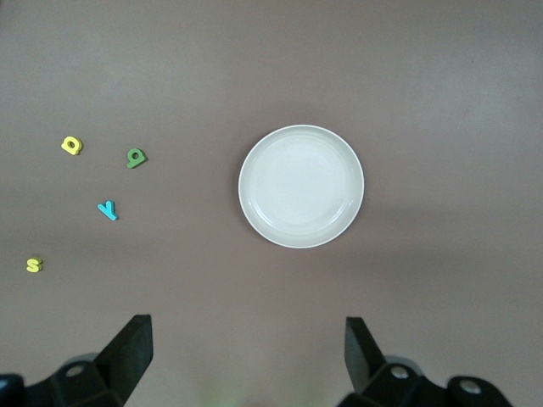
I'm wondering how far the beige plate located at (302, 186) is from the surface at (91, 45).
Answer: 38.8 cm.
From the camera's point of view, is the surface at (403, 75) more than 100 cm away? Reply YES or NO.
Answer: NO.
Is the surface at (372, 276) or the surface at (81, 48) the nearer one?
Answer: The surface at (81, 48).
If I drew a straight line from the surface at (317, 58) to the surface at (403, 75), how long would it be?
Answer: 13.6 cm.
Depth reading at the beige plate located at (302, 186)?
Answer: 53.9 cm.
